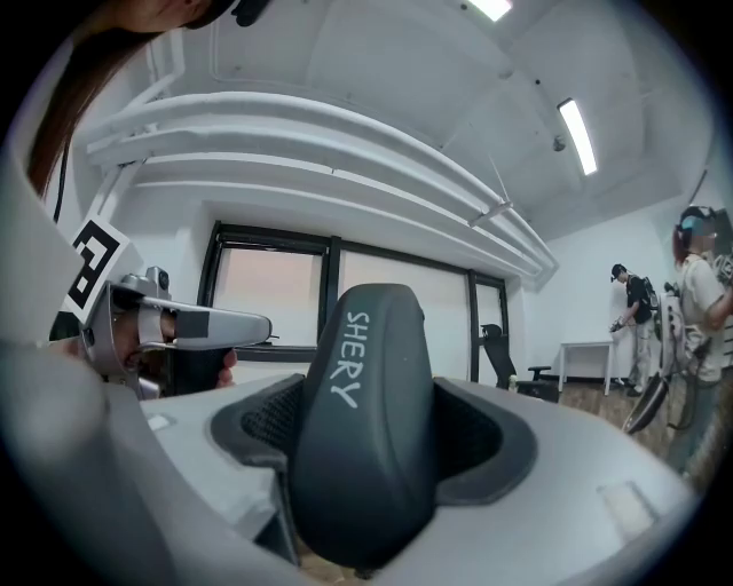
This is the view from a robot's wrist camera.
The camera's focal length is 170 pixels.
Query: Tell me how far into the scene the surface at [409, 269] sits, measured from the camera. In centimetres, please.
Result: Around 167.4 centimetres
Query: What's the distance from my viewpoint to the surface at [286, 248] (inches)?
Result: Around 46.7 inches
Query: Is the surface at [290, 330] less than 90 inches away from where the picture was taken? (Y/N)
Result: Y
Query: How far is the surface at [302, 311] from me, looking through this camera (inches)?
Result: Around 48.2 inches
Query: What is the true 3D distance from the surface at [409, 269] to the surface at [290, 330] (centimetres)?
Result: Around 120.1 centimetres
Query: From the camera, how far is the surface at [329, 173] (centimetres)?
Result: Around 95.7 centimetres
